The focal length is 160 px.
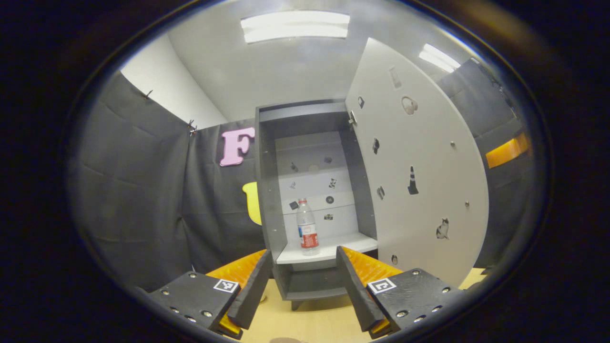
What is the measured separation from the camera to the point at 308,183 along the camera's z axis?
40.7 cm

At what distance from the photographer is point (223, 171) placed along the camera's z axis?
0.57 meters

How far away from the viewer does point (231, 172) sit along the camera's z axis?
0.57m

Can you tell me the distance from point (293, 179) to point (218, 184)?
1.159 ft

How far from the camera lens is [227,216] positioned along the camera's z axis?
1.706 feet

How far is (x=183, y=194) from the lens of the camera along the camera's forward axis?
0.55 meters

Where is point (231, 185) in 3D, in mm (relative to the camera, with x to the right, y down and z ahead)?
(-288, 54, 554)

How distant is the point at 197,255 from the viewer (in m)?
0.46

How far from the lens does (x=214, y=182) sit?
1.810ft

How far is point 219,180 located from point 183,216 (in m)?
0.29

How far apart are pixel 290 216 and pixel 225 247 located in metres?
0.35

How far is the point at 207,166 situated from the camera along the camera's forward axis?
1.872 ft

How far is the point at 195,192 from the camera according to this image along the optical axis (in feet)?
1.80

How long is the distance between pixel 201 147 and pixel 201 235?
0.45 meters

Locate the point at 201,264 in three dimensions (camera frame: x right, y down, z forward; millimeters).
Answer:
(-457, 460, 442)

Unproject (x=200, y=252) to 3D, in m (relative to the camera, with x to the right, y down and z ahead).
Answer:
(-0.451, 0.393, 0.461)

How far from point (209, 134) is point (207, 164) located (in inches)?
6.69

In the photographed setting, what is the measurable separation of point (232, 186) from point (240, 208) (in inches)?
4.07
